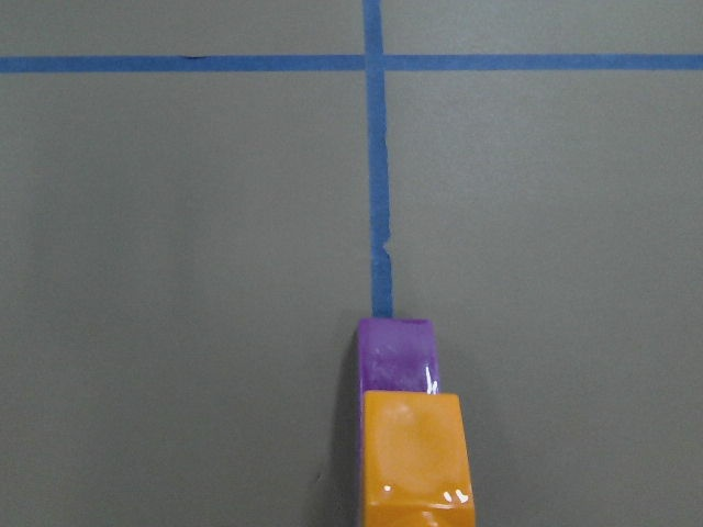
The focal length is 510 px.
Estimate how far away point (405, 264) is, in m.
0.241
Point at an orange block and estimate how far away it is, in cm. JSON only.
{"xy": [415, 482], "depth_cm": 15.4}
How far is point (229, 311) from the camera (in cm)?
23.3
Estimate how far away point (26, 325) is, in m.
0.228
